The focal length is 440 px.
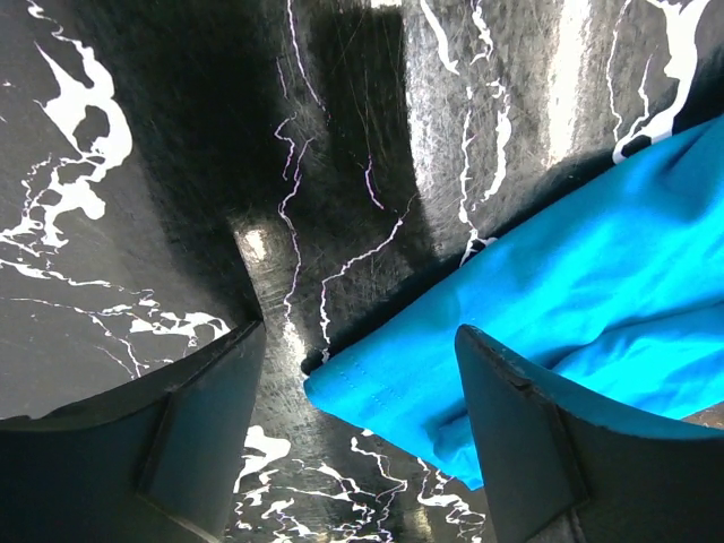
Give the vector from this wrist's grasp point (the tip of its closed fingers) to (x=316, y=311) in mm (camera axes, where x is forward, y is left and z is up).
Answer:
(2, 14, 7)

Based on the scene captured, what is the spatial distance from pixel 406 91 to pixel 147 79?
0.196 feet

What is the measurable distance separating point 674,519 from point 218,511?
9.4cm

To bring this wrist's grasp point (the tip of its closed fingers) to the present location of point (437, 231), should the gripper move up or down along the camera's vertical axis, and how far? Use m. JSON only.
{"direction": "up", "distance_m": 0.033}

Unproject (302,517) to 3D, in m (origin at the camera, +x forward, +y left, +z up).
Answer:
(0.251, 0.035, -0.139)

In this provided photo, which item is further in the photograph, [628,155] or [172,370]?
[628,155]

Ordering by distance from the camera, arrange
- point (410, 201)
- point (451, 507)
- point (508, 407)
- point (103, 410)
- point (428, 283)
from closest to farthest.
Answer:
point (103, 410) → point (508, 407) → point (410, 201) → point (428, 283) → point (451, 507)

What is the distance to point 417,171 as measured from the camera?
4.91 inches

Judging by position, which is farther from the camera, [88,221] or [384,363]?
[384,363]

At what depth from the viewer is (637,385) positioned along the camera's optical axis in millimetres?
194

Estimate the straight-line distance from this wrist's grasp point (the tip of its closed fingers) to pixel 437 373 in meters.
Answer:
0.038

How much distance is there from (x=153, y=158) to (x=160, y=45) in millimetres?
26

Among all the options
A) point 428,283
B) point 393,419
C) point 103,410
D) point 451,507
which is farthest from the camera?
point 451,507

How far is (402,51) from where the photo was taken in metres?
0.103

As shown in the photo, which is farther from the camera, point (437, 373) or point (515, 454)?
point (437, 373)

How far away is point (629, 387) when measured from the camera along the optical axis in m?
0.192

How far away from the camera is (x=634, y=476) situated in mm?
53

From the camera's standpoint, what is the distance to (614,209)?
0.435 ft

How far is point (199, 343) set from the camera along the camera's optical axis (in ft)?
0.490

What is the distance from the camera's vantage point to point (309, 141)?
0.370 ft

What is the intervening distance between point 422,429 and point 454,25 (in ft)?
0.498

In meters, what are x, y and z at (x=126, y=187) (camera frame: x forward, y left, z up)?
(0.111, 0.060, 0.022)

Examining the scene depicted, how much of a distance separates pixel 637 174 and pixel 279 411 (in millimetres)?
154

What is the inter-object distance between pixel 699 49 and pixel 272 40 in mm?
114

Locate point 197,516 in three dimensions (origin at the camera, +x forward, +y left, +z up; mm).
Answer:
(90, 34, -50)

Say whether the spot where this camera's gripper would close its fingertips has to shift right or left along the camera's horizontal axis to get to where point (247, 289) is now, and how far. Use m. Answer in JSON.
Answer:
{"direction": "left", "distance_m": 0.035}

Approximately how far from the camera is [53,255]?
0.118m
